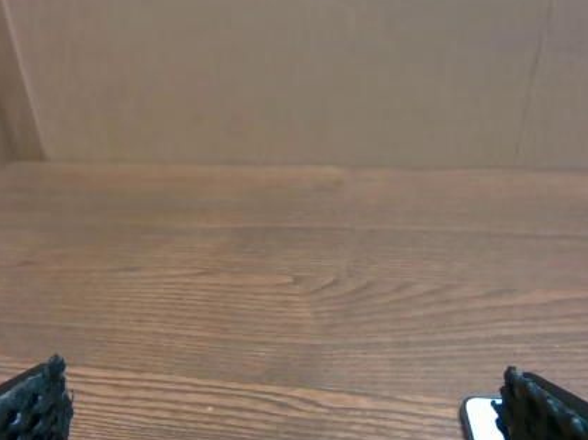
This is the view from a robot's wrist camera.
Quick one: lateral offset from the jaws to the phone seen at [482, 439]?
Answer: 11.1 cm to the right
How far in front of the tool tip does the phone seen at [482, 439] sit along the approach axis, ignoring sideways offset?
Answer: 11.0 cm
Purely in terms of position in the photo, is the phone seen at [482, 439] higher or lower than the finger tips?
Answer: lower
